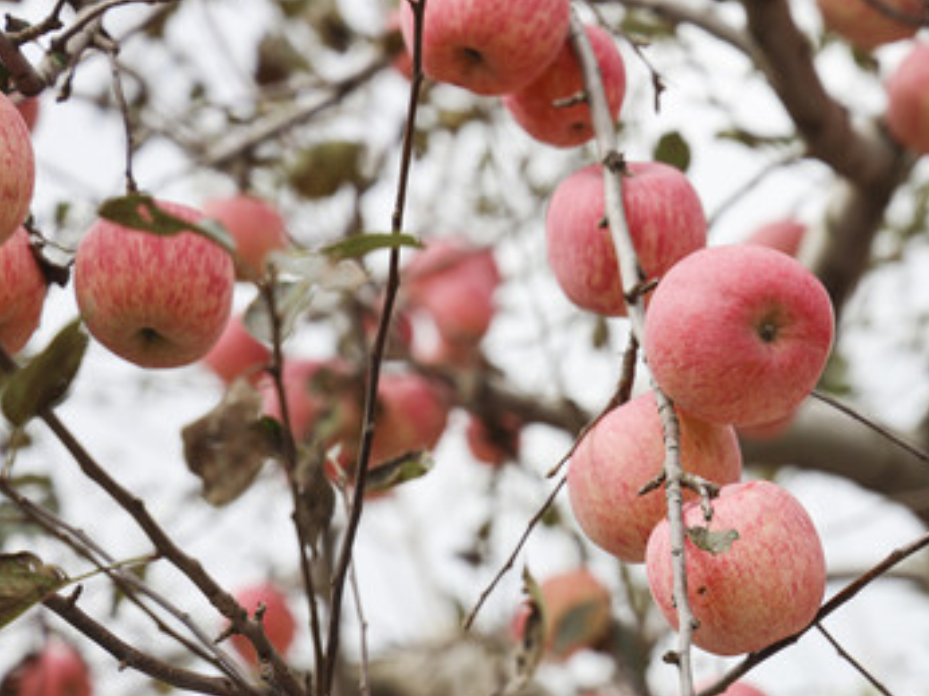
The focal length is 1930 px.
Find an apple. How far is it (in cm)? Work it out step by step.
Pixel: (739, 334)
Edges: (648, 353), (833, 315)
Apparent size = sqrt((833 - 648)^2 + (353 - 315)^2) = 189 px
Real size ≈ 8.1 cm
Depth = focal length * real size / apparent size = 1930 * 8.1 / 189 = 82.7 cm
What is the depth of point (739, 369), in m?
0.828
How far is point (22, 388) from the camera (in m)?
0.772
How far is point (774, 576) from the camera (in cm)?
78.9
